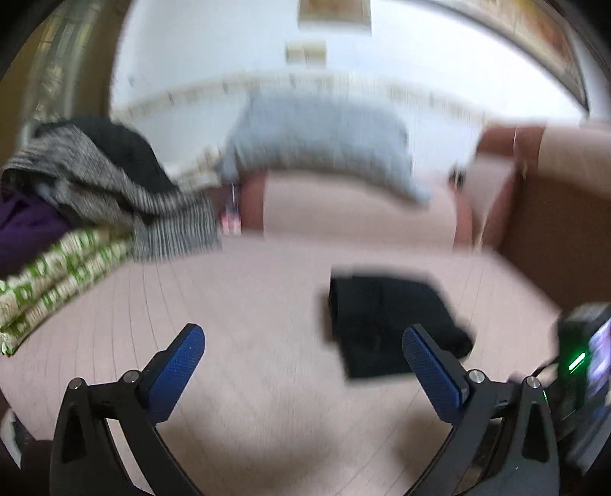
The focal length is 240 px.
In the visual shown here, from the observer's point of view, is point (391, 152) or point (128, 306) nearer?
point (128, 306)

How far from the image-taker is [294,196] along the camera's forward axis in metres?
0.700

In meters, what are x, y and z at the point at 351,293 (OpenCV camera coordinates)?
(0.063, 0.051, 0.306)

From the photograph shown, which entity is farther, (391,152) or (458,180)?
(458,180)

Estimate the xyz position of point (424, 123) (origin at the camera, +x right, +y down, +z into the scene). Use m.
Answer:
(0.532, -0.584, 0.819)

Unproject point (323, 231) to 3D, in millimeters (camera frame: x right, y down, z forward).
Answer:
(59, -75, 712)

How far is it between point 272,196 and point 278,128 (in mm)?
228

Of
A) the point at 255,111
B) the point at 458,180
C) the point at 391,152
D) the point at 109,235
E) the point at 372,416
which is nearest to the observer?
the point at 372,416

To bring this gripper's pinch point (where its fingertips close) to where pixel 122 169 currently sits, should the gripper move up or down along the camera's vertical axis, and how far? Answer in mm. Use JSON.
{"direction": "up", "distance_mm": 232}

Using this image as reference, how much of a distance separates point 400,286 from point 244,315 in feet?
0.757

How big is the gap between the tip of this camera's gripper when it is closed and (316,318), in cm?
21.5

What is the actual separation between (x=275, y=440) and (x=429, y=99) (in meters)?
1.218

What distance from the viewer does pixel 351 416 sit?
7.28 inches

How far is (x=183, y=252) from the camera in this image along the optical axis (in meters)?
0.529

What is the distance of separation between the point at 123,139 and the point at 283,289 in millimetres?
506

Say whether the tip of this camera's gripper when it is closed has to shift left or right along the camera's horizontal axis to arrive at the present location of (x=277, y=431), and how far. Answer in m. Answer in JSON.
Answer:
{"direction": "left", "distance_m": 0.023}

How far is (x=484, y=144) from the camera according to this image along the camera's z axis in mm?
717

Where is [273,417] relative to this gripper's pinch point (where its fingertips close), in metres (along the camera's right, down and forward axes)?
(-0.028, 0.119, 0.053)

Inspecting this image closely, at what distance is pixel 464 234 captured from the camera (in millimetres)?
693

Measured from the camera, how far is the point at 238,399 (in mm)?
198

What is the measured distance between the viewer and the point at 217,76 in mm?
794

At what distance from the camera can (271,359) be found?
0.850 ft

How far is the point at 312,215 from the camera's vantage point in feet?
2.305

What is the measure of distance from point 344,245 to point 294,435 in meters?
0.504

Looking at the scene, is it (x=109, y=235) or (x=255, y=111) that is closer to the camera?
(x=109, y=235)

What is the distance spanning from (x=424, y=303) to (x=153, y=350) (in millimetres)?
366

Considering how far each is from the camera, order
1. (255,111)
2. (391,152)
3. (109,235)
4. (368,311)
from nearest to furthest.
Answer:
1. (368,311)
2. (109,235)
3. (391,152)
4. (255,111)
